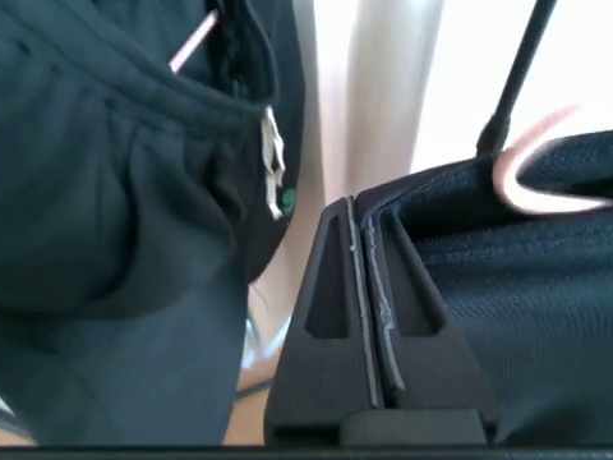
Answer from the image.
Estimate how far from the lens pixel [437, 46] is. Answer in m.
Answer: Approx. 0.655 m.
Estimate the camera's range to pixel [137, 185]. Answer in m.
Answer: Approx. 0.245 m.
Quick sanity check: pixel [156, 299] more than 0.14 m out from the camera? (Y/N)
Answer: Y.
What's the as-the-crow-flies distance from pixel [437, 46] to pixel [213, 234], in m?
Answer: Approx. 0.537 m.
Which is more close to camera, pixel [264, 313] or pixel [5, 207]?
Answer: Pixel [5, 207].
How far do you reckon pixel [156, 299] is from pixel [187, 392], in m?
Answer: Approx. 0.194 m.
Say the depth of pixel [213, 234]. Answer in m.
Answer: Approx. 0.304 m.
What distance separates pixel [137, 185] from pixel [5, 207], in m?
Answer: Approx. 0.068 m.
